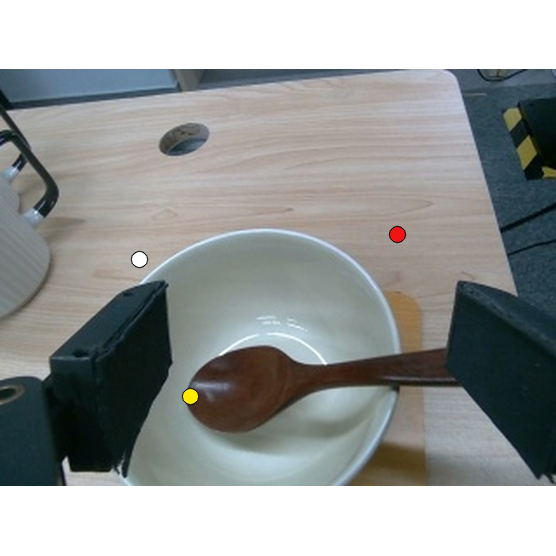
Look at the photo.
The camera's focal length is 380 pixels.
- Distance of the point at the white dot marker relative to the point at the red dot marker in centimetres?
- Close to 18.3 cm.
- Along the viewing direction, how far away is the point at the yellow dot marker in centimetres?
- Roughly 16.4 cm from the viewpoint.
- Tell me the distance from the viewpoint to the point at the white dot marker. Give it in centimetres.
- Close to 27.6 cm.
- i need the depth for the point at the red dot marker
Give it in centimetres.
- Around 25.0 cm.
